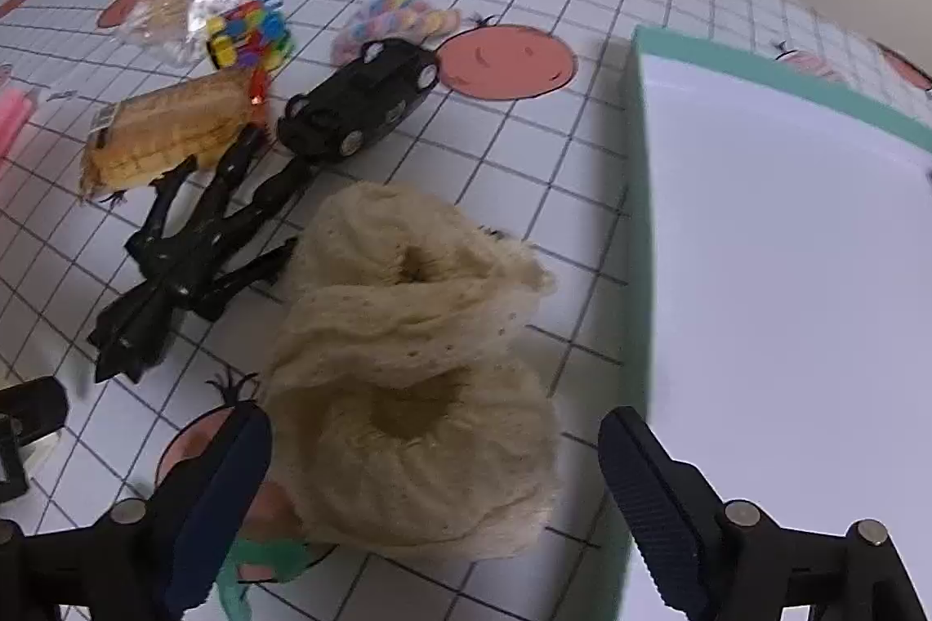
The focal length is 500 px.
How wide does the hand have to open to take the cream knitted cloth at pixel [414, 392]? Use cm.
7.3 cm.

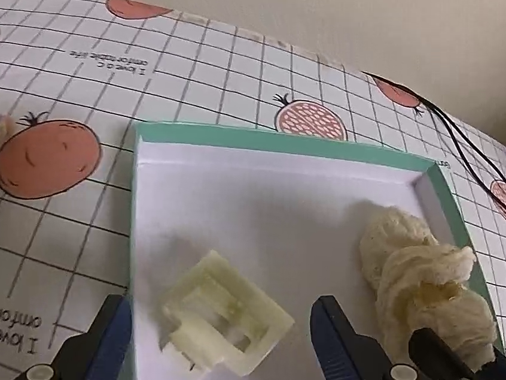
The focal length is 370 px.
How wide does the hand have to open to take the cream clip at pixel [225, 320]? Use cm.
5.2 cm.

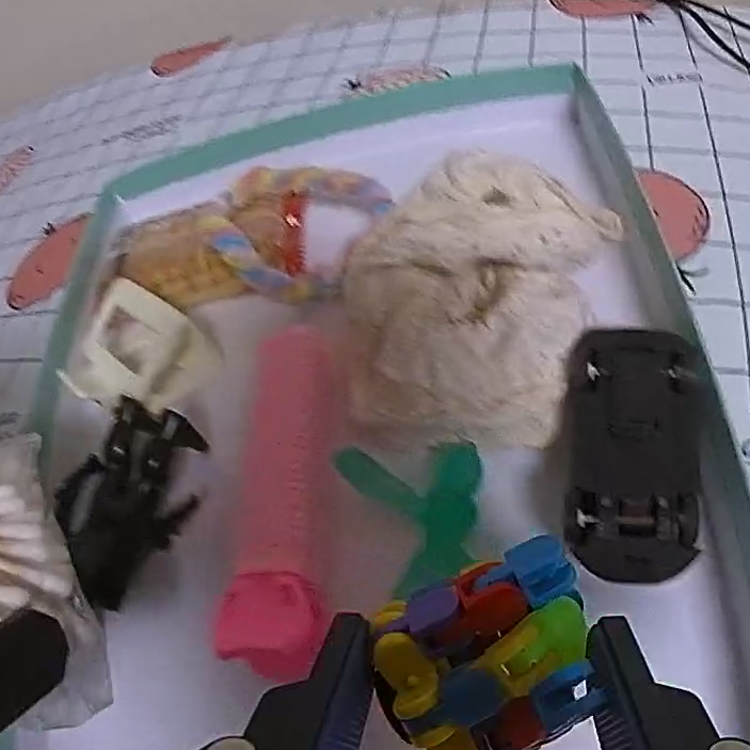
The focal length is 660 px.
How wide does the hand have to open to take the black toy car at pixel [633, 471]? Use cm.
3.6 cm.

